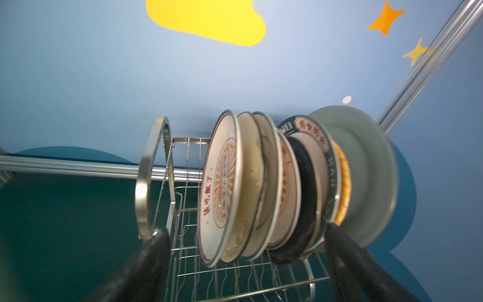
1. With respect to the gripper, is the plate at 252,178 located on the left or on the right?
Right
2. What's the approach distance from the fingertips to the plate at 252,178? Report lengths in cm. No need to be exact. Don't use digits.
Nine centimetres
